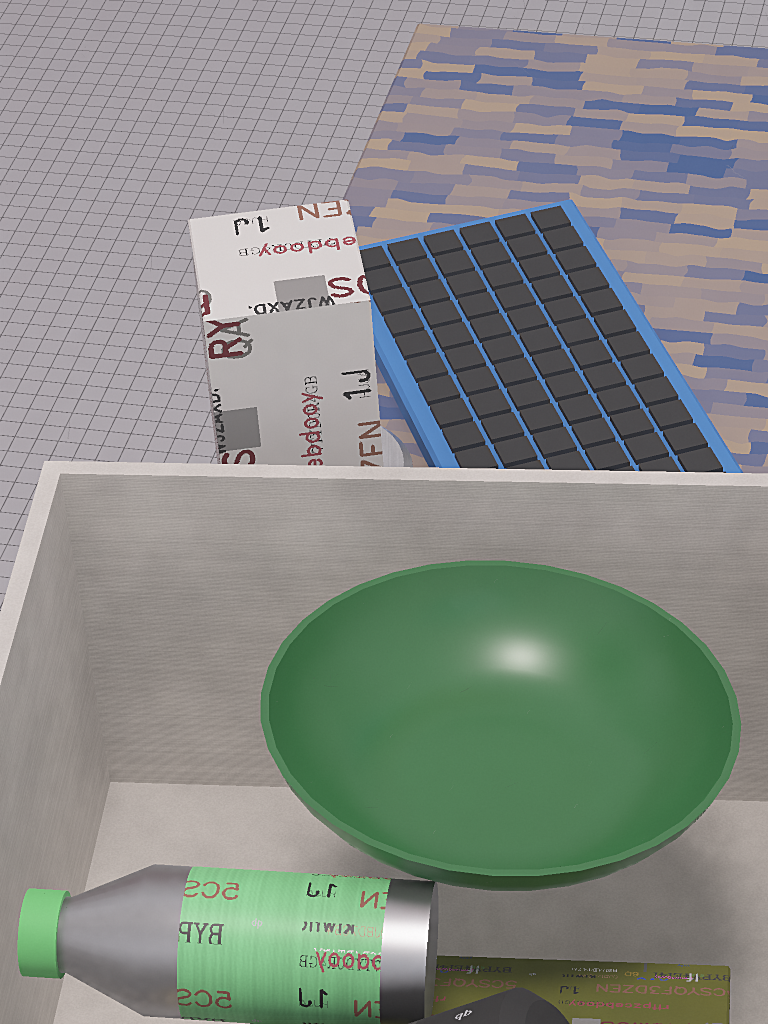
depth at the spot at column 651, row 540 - 4 ft
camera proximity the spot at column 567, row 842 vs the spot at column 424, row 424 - the spot at column 567, row 842
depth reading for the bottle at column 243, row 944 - 3 ft
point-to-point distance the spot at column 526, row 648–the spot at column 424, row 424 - 1 ft
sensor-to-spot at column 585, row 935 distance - 4 ft
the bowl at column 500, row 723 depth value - 4 ft
